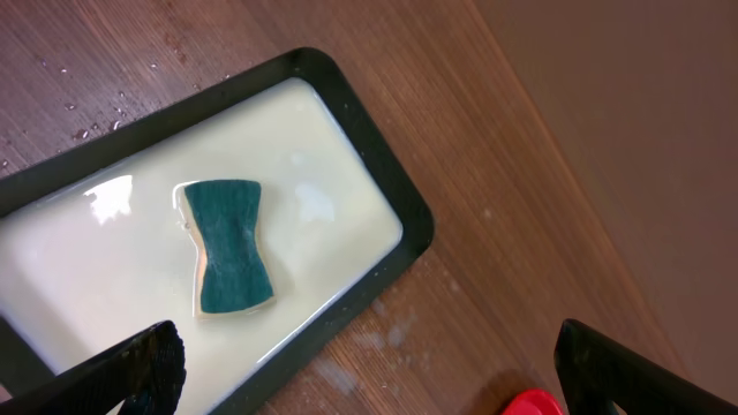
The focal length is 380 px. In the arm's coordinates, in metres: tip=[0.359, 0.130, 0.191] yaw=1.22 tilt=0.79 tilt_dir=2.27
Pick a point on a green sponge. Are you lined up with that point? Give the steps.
Green sponge: pixel (221, 200)
Spot straight below the gripper: (249, 308)
Error right in the picture ≈ -0.023 m
Error up in the picture ≈ 0.071 m
Picture right, in the arm's axes = (cos(yaw), sin(yaw)) = (cos(1.22), sin(1.22)) = (0.344, 0.939)
Picture up, in the arm's axes = (-sin(yaw), cos(yaw)) = (-0.939, 0.344)
Move = error right × picture right + error up × picture up = -0.023 × (0.344, 0.939) + 0.071 × (-0.939, 0.344) = (-0.075, 0.003) m
Goal = tip + move = (0.359, 0.130) + (-0.075, 0.003) = (0.284, 0.133) m
Length of the move = √((-0.075)² + 0.003²) = 0.075 m
Lined up (within 0.02 m)? 0.075 ≥ 0.02, so no
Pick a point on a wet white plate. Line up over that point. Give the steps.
Wet white plate: pixel (98, 254)
Spot straight below the gripper: (249, 308)
Error right in the picture ≈ -0.091 m
Error up in the picture ≈ 0.033 m
Picture right, in the arm's axes = (cos(yaw), sin(yaw)) = (cos(1.22), sin(1.22)) = (0.344, 0.939)
Picture up, in the arm's axes = (-sin(yaw), cos(yaw)) = (-0.939, 0.344)
Move = error right × picture right + error up × picture up = -0.091 × (0.344, 0.939) + 0.033 × (-0.939, 0.344) = (-0.062, -0.074) m
Goal = tip + move = (0.359, 0.130) + (-0.062, -0.074) = (0.297, 0.056) m
Length of the move = √((-0.062)² + (-0.074)²) = 0.097 m
Lined up before moving (within 0.02 m)? 0.097 ≥ 0.02, so no
